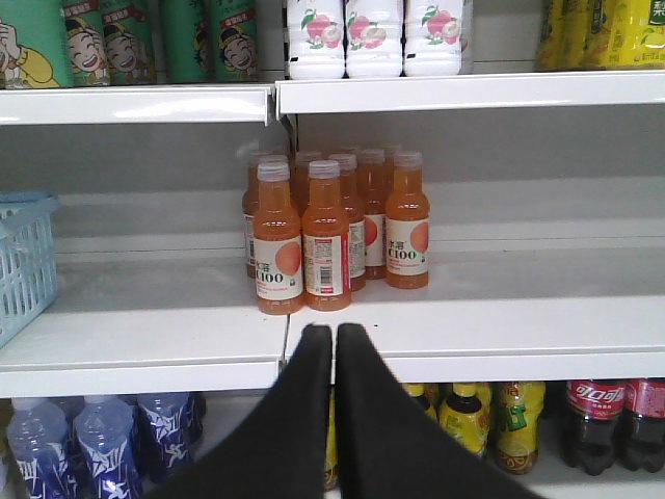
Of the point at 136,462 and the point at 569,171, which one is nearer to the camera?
the point at 136,462

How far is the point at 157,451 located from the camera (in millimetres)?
767

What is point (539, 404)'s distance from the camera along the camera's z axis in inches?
29.98

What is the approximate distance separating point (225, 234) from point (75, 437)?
369mm

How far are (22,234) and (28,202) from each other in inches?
3.76

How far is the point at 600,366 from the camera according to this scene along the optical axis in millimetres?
575

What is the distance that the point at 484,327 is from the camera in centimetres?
63.1

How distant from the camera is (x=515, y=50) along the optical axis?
0.798 meters

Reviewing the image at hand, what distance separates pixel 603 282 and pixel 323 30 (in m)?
0.538

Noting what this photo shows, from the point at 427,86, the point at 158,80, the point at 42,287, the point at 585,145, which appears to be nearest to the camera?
the point at 427,86

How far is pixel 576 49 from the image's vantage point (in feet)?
2.242

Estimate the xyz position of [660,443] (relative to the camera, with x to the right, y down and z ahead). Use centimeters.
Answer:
(48.8, 30.9, 76.2)

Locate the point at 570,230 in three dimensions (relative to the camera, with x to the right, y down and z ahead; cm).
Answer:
(41.5, -0.7, 89.1)

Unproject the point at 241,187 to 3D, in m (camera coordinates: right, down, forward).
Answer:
(-0.149, -0.078, 0.867)

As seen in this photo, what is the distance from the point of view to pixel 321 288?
676 mm

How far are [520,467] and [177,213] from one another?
674 mm

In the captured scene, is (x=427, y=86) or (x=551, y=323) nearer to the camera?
(x=427, y=86)

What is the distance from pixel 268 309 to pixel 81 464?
34.9 centimetres

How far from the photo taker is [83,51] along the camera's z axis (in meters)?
0.578

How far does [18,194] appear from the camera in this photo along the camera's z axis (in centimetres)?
72.7

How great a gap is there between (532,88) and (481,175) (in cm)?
39.3

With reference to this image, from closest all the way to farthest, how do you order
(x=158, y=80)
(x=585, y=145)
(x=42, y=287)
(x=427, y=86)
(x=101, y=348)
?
(x=427, y=86) → (x=101, y=348) → (x=42, y=287) → (x=158, y=80) → (x=585, y=145)

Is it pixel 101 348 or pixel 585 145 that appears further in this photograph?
pixel 585 145
